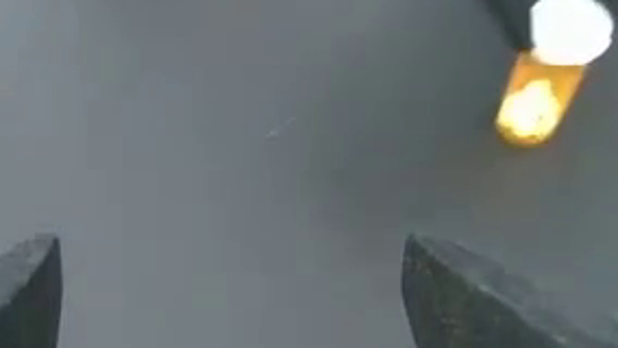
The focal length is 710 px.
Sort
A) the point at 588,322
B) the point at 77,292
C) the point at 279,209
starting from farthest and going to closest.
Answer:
the point at 279,209, the point at 77,292, the point at 588,322

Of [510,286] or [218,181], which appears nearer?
[510,286]

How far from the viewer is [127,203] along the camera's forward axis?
299 mm

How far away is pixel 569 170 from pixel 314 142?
0.337 feet

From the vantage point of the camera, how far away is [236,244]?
291mm

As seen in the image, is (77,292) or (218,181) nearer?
(77,292)

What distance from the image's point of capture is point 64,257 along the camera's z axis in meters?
0.285

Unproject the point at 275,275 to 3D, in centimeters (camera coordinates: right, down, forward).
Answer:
(-1.5, 4.0, 28.4)

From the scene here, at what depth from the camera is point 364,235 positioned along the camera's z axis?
29.5cm

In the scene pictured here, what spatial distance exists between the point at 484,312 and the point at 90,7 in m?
0.323

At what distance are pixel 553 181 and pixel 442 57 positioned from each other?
76 mm

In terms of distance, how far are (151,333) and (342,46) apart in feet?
0.540

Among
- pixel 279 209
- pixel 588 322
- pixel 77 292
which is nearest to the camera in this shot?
pixel 588 322

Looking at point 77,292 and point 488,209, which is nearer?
point 77,292

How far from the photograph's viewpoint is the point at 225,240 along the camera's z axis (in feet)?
0.956

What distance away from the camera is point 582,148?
0.319m

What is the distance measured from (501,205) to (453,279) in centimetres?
21.8

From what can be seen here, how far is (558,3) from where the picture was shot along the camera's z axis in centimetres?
27.8

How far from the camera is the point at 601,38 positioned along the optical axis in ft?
0.888

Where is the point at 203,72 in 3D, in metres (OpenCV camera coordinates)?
(-0.052, -0.049, 0.338)

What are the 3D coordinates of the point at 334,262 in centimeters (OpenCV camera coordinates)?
(0.8, 3.5, 28.9)

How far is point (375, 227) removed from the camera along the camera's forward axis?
0.297 metres

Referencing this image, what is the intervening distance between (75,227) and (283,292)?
9.3cm
